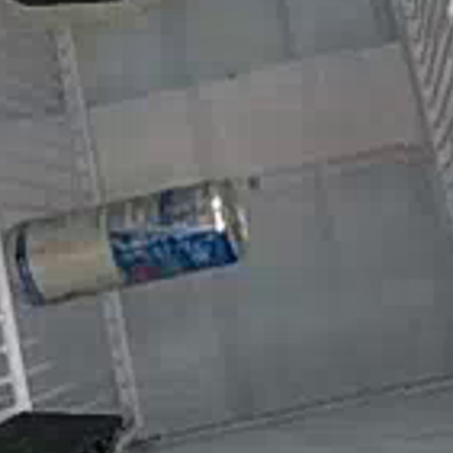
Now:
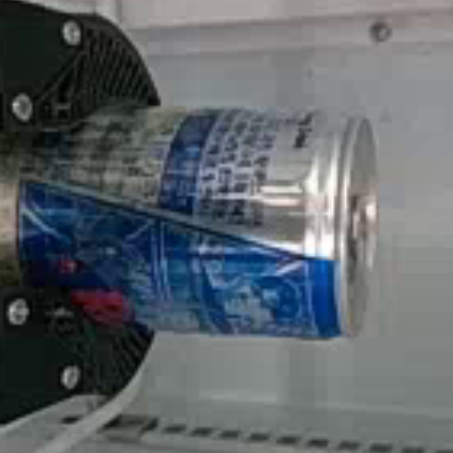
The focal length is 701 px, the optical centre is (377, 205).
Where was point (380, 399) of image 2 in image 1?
[293, 395]
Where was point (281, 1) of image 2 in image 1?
[199, 177]
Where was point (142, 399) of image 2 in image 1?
[143, 434]
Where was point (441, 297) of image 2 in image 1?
[317, 324]
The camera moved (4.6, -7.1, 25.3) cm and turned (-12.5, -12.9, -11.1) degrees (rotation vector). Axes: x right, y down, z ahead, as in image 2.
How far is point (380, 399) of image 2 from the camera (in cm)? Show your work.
Match in image 1: (293, 395)
Lens distortion: small
Without the rotation = (293, 395) rotated by (12.5, 12.9, 11.1) degrees = (432, 234)
Parallax in y = 234 - 399 = -165 px
Pixels from centre = 234 - 205 = 29 px
Depth = (focal length * move down - pixels from centre * move ahead) / parallax = (701 * (-7.1) - 29 * 25.3) / (-165) = (-4977.1 - 733.7) / (-165) = -5710.8 / (-165) = 34.6 cm
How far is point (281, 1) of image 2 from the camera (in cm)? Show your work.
Match in image 1: (199, 177)
Lens distortion: small
Without the rotation = (199, 177) rotated by (12.5, 12.9, 11.1) degrees = (380, 4)
Parallax in x = 380 - 281 = 99 px
Pixels from centre = 380 - 377 = 3 px
Depth = (focal length * move right - pixels from centre * move ahead) / parallax = (701 * 4.6 - 3 * 25.3) / 99 = (3224.6 - 75.9) / 99 = 3148.7 / 99 = 31.8 cm
